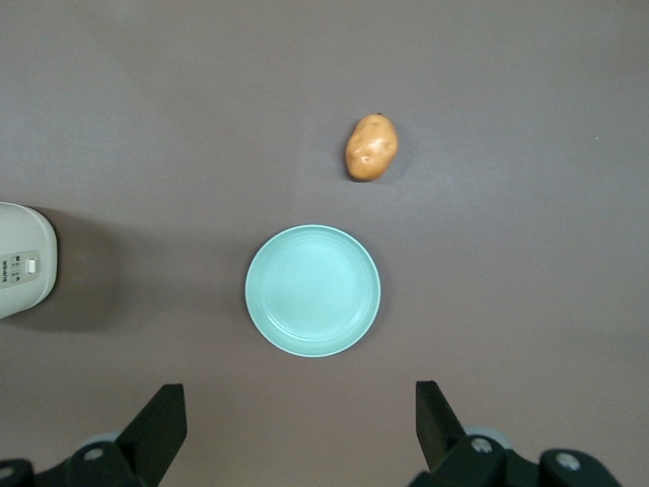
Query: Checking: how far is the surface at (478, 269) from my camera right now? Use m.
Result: 0.595 meters
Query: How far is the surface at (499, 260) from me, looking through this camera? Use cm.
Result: 59.3 centimeters
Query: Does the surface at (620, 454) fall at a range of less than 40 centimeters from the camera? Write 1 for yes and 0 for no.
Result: 0
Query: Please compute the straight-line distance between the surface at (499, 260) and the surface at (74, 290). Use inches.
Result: 25.9 inches
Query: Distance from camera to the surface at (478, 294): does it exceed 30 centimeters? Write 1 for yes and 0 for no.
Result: 1
